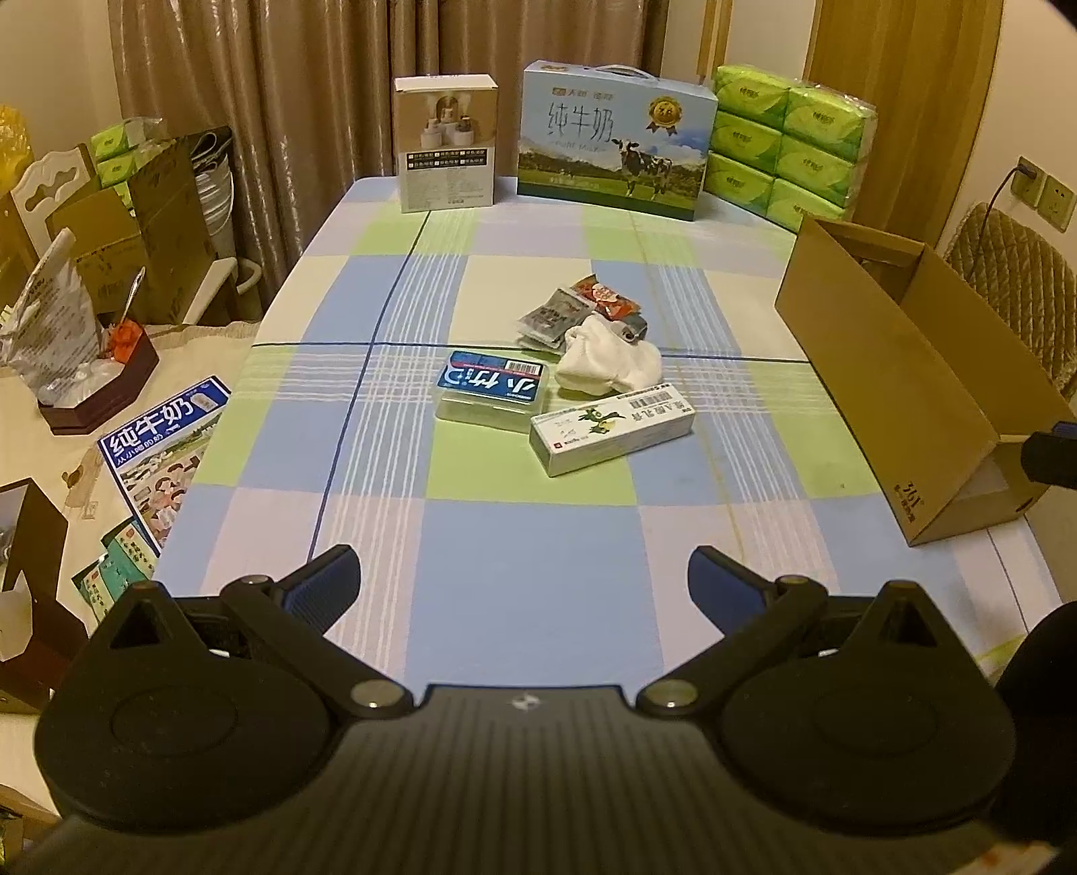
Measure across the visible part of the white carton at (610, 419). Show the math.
True span ~ 4.5 cm
Edge pixels: (604, 399), (621, 455)
Apparent span = sqrt((621 - 604)**2 + (455 - 399)**2) = 59 px
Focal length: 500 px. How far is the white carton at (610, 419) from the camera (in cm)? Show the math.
Distance from the camera = focal length * true span / apparent span = 500 * 4.5 / 59 = 38.1 cm
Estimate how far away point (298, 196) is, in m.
1.475
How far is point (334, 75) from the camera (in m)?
1.216
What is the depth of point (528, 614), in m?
0.293
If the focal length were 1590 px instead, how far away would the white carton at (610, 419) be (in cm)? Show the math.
Distance from the camera = focal length * true span / apparent span = 1590 * 4.5 / 59 = 121.3 cm
